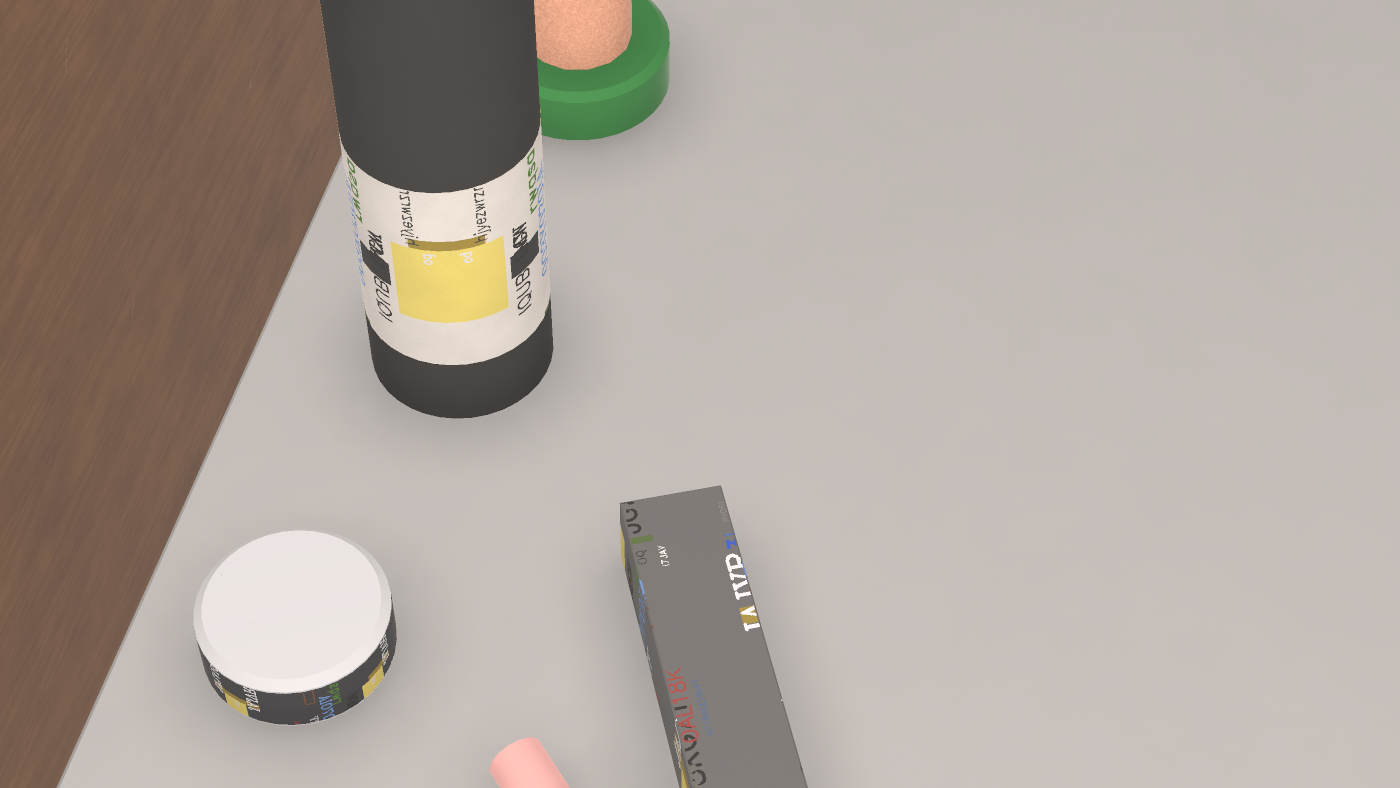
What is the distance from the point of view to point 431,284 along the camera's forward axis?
43.38 inches

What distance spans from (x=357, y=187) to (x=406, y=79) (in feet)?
0.289

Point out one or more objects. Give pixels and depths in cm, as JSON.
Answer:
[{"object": "can", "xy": [295, 626], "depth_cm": 106.0}]

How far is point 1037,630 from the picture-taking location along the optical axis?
1105 mm

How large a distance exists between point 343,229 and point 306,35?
81.9cm

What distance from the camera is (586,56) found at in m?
1.268

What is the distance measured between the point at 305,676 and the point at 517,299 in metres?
0.201

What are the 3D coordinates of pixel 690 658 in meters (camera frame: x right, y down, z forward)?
(-0.004, 0.111, 1.045)

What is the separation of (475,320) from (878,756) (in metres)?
0.266

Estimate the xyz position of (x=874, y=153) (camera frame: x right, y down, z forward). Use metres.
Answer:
(0.091, -0.125, 1.289)

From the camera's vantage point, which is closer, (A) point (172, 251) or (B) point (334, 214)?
(B) point (334, 214)

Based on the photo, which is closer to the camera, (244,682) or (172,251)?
(244,682)

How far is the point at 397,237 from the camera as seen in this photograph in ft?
3.553

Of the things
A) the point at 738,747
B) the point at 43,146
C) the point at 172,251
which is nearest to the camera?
the point at 738,747

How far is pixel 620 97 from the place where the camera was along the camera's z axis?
1.271m

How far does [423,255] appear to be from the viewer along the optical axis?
3.567 ft

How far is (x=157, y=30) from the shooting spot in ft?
5.610

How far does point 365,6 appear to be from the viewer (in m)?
0.993
